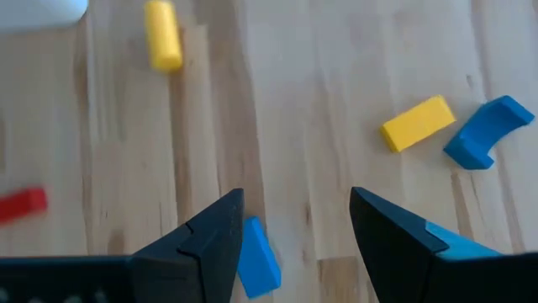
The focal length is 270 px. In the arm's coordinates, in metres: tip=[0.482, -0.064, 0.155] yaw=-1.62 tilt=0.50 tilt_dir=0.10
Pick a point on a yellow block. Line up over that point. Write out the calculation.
Yellow block: pixel (429, 117)
Spot straight below the gripper: (299, 193)
Offset right in the image: about 0.121 m
Offset up in the image: about 0.069 m
Image right, in the arm's axes = (cos(yaw), sin(yaw)) = (cos(-1.62), sin(-1.62)) = (-0.049, -0.999)
Image up, in the arm's axes = (-sin(yaw), cos(yaw)) = (0.999, -0.049)
Move = offset right * image right + offset up * image up = 0.121 * (-0.049, -0.999) + 0.069 * (0.999, -0.049) = (0.063, -0.124) m
Target = tip + move = (0.482, -0.064) + (0.063, -0.124) = (0.545, -0.188) m
Length of the move = sqrt(0.063^2 + (-0.124)^2) = 0.139 m
Lined up before moving (within 0.02 m)? 0.139 >= 0.02, so no
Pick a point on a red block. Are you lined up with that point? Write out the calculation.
Red block: pixel (25, 203)
Spot straight below the gripper: (299, 193)
Offset right in the image: about -0.271 m
Offset up in the image: about -0.010 m
Image right, in the arm's axes = (cos(yaw), sin(yaw)) = (cos(-1.62), sin(-1.62)) = (-0.049, -0.999)
Image up, in the arm's axes = (-sin(yaw), cos(yaw)) = (0.999, -0.049)
Move = offset right * image right + offset up * image up = -0.271 * (-0.049, -0.999) + (-0.010) * (0.999, -0.049) = (0.003, 0.271) m
Target = tip + move = (0.482, -0.064) + (0.003, 0.271) = (0.485, 0.207) m
Length of the move = sqrt(0.003^2 + 0.271^2) = 0.271 m
Lined up (within 0.02 m)? 0.271 >= 0.02, so no
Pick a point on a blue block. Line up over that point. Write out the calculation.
Blue block: pixel (501, 116)
Spot straight below the gripper: (299, 193)
Offset right in the image: about 0.180 m
Offset up in the image: about 0.067 m
Image right, in the arm's axes = (cos(yaw), sin(yaw)) = (cos(-1.62), sin(-1.62)) = (-0.049, -0.999)
Image up, in the arm's axes = (-sin(yaw), cos(yaw)) = (0.999, -0.049)
Move = offset right * image right + offset up * image up = 0.180 * (-0.049, -0.999) + 0.067 * (0.999, -0.049) = (0.058, -0.183) m
Target = tip + move = (0.482, -0.064) + (0.058, -0.183) = (0.540, -0.247) m
Length of the move = sqrt(0.058^2 + (-0.183)^2) = 0.192 m
Lined up before moving (within 0.02 m)? 0.192 >= 0.02, so no
